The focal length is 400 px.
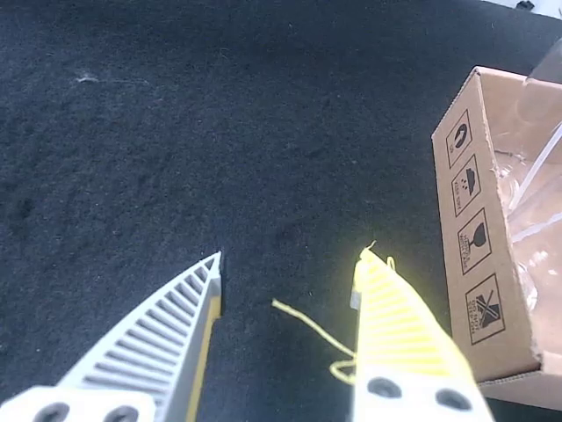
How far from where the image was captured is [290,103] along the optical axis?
25.3 centimetres

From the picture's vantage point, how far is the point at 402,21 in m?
0.32

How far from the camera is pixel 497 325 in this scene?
0.15 m

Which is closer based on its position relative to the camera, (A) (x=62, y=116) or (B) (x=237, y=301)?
(B) (x=237, y=301)

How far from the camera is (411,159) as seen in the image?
237mm

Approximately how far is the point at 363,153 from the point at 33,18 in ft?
0.80

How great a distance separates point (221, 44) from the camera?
0.917 ft

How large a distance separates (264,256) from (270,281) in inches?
0.52

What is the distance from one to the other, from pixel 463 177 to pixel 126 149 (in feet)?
0.57

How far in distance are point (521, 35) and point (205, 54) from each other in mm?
263

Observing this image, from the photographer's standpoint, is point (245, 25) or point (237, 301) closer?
point (237, 301)

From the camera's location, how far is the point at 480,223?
17.2cm

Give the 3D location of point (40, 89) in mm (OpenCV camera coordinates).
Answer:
(-135, -69, 237)

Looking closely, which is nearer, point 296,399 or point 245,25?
point 296,399

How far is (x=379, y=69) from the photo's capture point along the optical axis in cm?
28.3

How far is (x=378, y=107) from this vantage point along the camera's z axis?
0.26 metres

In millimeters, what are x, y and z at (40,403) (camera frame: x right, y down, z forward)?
(-39, 33, 68)

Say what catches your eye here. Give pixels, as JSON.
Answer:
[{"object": "loose yellow thread", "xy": [303, 316]}]
